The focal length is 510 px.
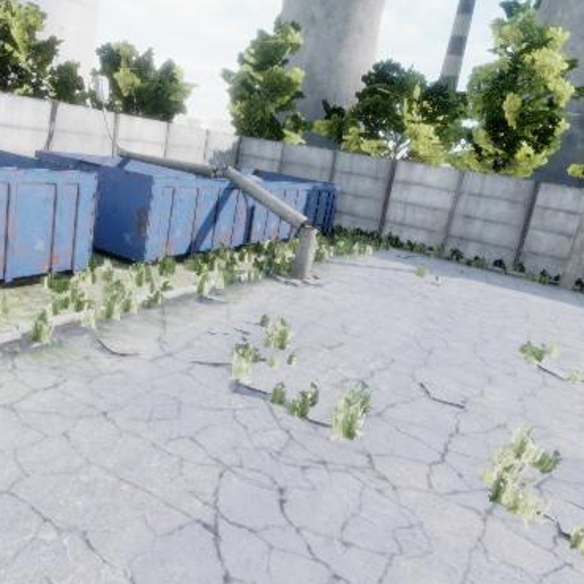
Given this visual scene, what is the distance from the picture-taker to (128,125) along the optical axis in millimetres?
19360

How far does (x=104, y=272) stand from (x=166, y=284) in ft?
4.48

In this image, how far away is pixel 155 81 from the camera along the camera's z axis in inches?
936

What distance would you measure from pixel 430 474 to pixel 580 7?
98964 millimetres

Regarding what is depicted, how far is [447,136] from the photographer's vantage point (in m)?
24.7

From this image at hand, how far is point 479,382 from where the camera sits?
9.24 metres

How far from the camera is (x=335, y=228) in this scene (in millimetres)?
23587

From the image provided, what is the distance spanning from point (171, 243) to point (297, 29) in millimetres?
20562

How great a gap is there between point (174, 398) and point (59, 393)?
1441 millimetres

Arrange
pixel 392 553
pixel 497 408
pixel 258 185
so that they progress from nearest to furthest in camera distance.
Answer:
pixel 392 553 < pixel 497 408 < pixel 258 185

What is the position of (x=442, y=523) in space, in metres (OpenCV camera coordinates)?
(1.49, 2.31, 5.40)

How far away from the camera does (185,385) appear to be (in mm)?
7008

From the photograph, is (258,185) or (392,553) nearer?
(392,553)

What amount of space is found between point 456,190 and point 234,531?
20.2 m

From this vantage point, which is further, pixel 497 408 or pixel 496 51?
pixel 496 51

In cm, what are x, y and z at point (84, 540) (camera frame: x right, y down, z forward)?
(-173, 205, 417)

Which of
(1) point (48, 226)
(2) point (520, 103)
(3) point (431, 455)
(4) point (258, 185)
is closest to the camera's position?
(3) point (431, 455)

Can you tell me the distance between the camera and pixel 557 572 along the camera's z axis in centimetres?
509

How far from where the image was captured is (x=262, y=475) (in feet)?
18.0

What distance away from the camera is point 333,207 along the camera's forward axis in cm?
2172

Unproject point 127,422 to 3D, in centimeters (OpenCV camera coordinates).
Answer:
(-196, 152, 589)

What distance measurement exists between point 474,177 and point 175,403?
1894 cm

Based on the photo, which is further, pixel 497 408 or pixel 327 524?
pixel 497 408
